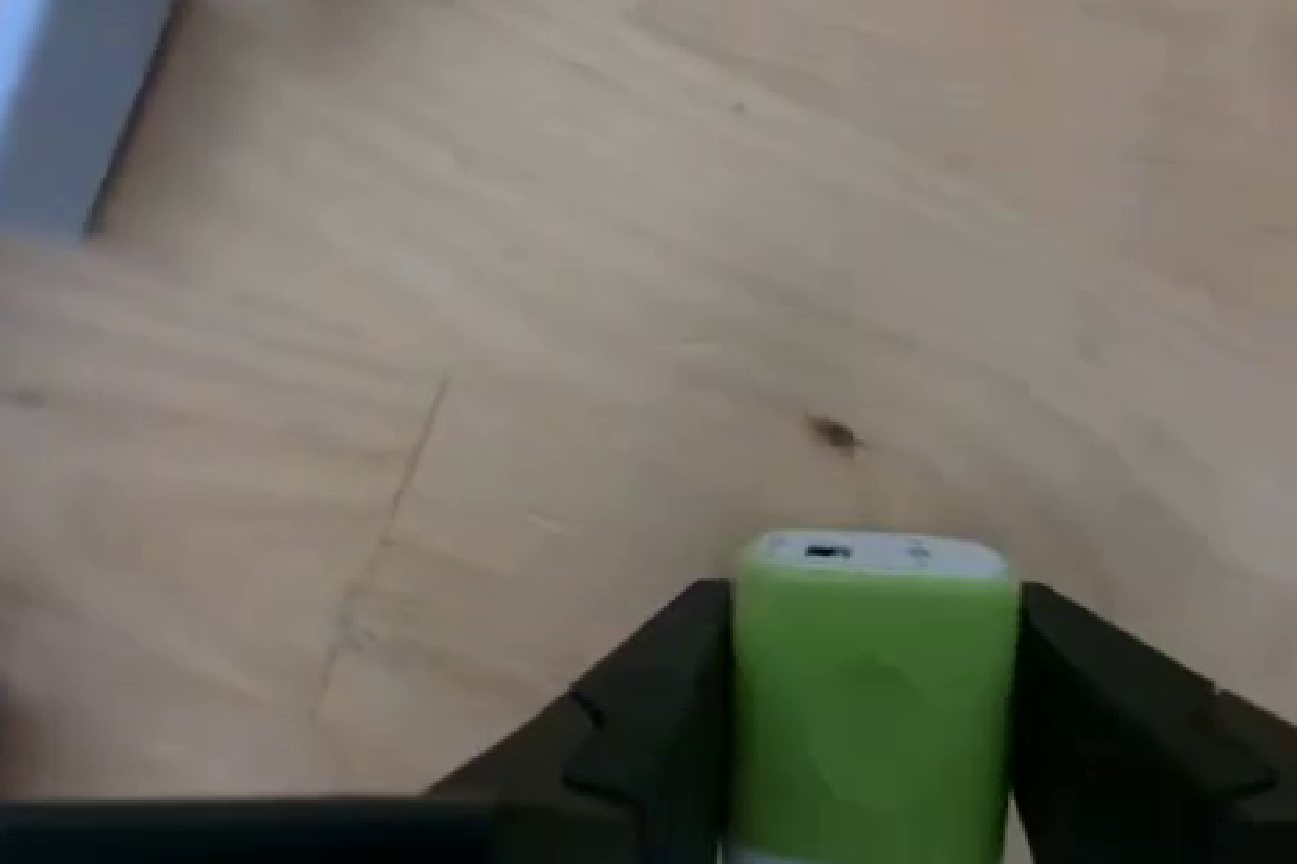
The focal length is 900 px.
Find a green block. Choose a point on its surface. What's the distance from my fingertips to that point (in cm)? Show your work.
Where the fingertips would meet: pixel (857, 611), depth ≈ 10.9 cm
Green block: pixel (879, 704), depth ≈ 8.7 cm
Ahead = object depth - fingertip depth = 8.7 - 10.9 = -2.2 cm
Right of the fingertips ≈ 0.0 cm
Down from the fingertips ≈ 0.5 cm
Total distance = sqrt(ahead^2 + right^2 + down^2) = sqrt((-2.2)^2 + 0.0^2 + 0.5^2) = 2.3 cm
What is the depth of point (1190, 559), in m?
0.122
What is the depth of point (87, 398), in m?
0.111
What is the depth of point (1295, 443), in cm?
12.1
